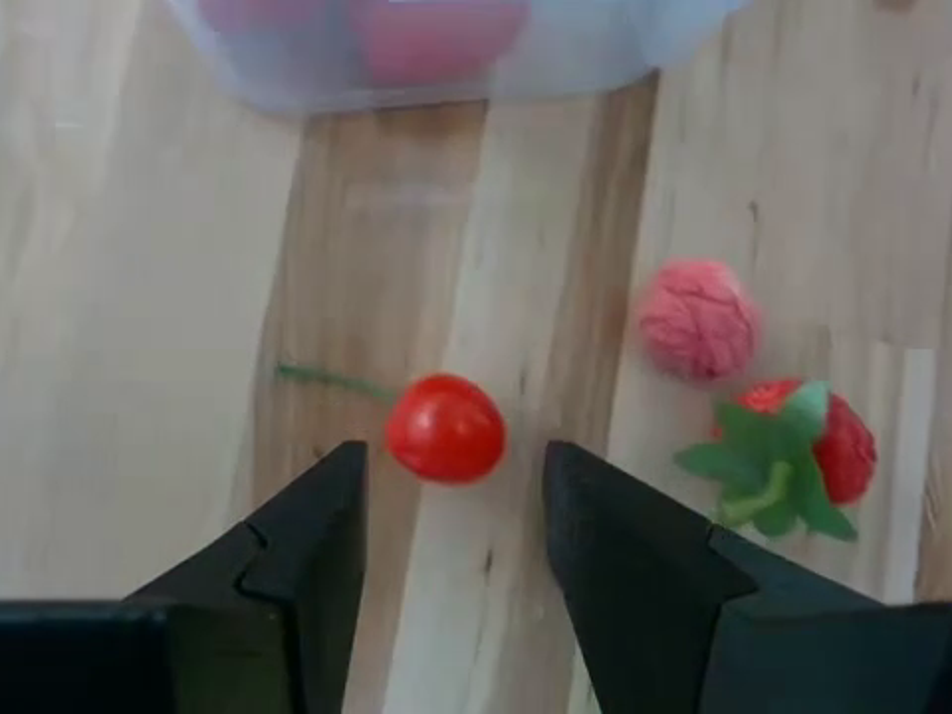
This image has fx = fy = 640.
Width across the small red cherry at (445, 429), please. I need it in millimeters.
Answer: I'd put it at 25 mm.
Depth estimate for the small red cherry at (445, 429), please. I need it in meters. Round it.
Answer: Roughly 0.13 m.
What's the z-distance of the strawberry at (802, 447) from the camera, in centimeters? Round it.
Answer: 13 cm from the camera.
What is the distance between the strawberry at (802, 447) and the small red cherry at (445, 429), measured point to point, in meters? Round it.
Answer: I get 0.07 m.
